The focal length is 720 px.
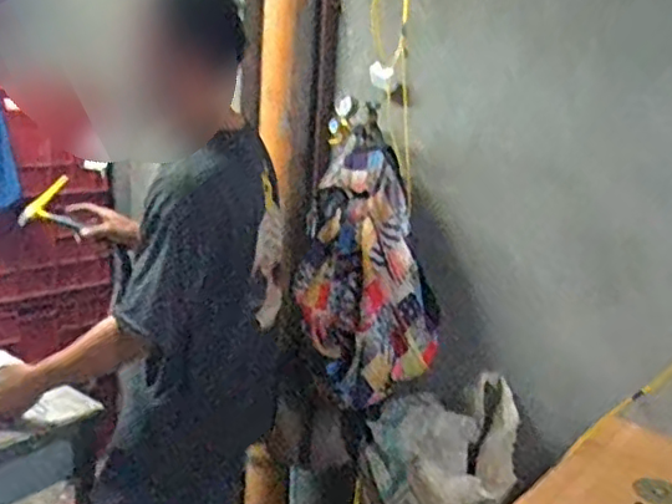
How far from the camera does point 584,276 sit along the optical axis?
61.64 inches

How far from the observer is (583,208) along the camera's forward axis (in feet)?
4.846

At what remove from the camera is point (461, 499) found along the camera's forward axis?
4.157ft

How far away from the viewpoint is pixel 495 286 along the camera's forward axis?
166.4 cm

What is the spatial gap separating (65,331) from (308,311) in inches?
44.39

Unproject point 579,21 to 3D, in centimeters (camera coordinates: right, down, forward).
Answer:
(43.7, -41.4, 128.7)

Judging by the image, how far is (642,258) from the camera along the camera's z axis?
1468 millimetres

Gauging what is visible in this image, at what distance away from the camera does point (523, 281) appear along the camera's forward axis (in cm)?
163.2

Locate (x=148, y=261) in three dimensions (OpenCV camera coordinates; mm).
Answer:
(-316, 17, 1226)

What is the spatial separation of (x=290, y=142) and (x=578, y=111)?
71.9cm

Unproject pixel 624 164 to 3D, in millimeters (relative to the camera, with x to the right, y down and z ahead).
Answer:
(572, -173, 1412)

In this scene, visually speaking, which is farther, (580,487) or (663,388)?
(663,388)

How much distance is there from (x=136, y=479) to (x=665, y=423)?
110.3 cm

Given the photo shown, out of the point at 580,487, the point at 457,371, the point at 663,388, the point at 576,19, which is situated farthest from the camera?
the point at 457,371

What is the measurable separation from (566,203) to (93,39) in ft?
3.357

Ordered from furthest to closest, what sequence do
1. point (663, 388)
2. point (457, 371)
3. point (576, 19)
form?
point (457, 371) → point (663, 388) → point (576, 19)

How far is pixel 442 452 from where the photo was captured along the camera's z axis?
59.68 inches

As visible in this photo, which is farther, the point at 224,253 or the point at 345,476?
the point at 345,476

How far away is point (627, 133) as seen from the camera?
1.349 m

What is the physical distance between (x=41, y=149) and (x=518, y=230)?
153.8 centimetres

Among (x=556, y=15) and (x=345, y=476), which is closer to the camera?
(x=556, y=15)

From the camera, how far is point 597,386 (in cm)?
164.9

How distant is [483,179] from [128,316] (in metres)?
0.794
